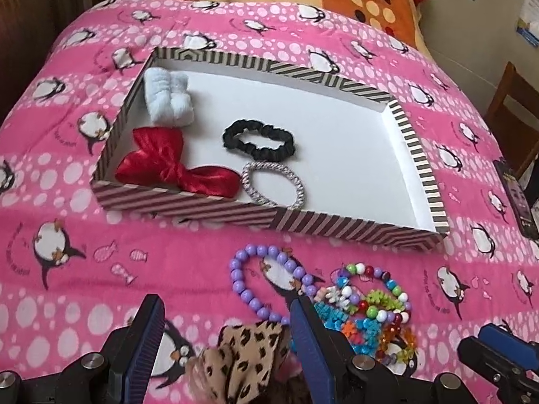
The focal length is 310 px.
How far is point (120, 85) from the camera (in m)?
0.331
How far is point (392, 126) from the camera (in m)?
0.354
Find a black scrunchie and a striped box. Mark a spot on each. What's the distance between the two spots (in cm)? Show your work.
Black scrunchie: at (242, 126), depth ~ 30.5 cm
Striped box: at (114, 196), depth ~ 23.0 cm
Gap across the image ~ 13.2 cm
Depth gap = 30.5 - 23.0 = 7.5 cm
Straight-line distance = sqrt(gap across the image**2 + depth gap**2) = sqrt(13.2**2 + 7.5**2) = 15.2 cm
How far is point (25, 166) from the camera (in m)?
0.255
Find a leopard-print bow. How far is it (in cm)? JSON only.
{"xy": [231, 383], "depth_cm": 16.8}
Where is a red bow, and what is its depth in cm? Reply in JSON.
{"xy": [153, 164], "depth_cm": 25.2}
